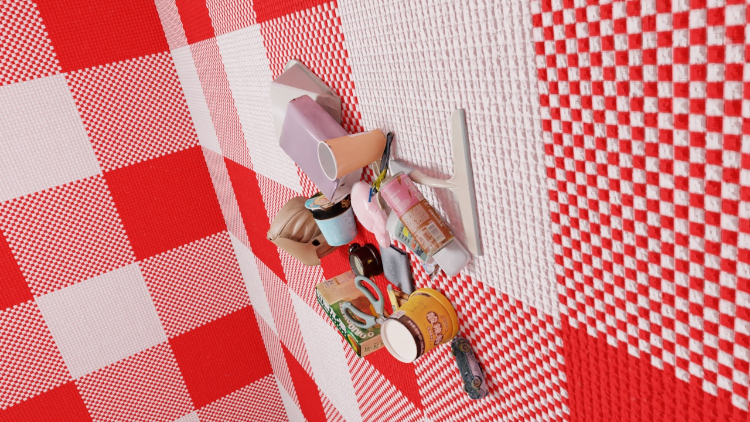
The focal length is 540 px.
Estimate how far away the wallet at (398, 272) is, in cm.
119.0
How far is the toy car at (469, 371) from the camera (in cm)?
102.9
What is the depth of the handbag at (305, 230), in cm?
139.1
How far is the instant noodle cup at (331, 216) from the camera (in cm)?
130.7
